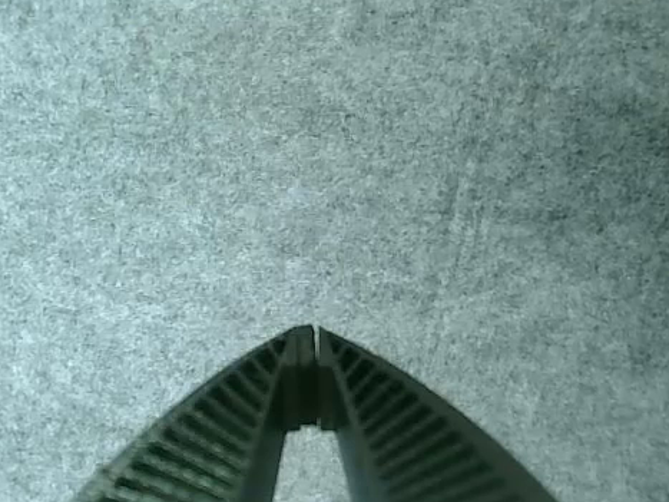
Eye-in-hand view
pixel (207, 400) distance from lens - 11.2 centimeters
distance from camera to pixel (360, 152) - 27.3 centimeters
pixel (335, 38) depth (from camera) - 27.3 centimeters
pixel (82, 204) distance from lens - 29.9 centimeters
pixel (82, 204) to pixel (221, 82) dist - 8.5 centimeters
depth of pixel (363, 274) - 27.5 centimeters
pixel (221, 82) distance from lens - 28.4 centimeters
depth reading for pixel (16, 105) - 30.3 centimeters
